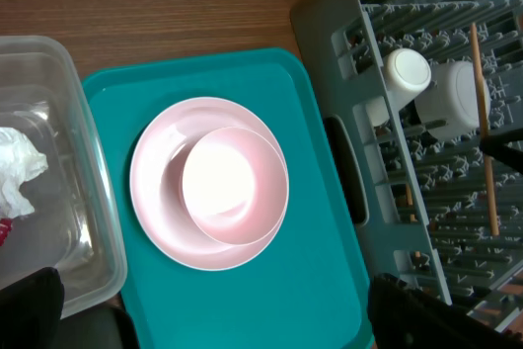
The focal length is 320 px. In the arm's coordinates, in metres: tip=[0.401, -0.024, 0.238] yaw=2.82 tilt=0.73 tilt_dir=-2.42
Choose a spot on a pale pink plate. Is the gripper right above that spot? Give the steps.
Pale pink plate: pixel (201, 115)
Going straight down, the gripper lands at: (131, 249)
Error right in the picture ≈ 0.085 m
Error up in the picture ≈ 0.139 m
Picture right, in the arm's axes = (cos(yaw), sin(yaw)) = (cos(2.82), sin(2.82)) = (-0.949, 0.316)
Picture up, in the arm's axes = (-sin(yaw), cos(yaw)) = (-0.316, -0.949)
Move = error right × picture right + error up × picture up = 0.085 × (-0.949, 0.316) + 0.139 × (-0.316, -0.949) = (-0.125, -0.105) m
Goal = tip + move = (0.401, -0.024) + (-0.125, -0.105) = (0.276, -0.129) m
Distance to move = √((-0.125)² + (-0.105)²) = 0.163 m
Lined up (within 0.02 m)? 0.163 ≥ 0.02, so no
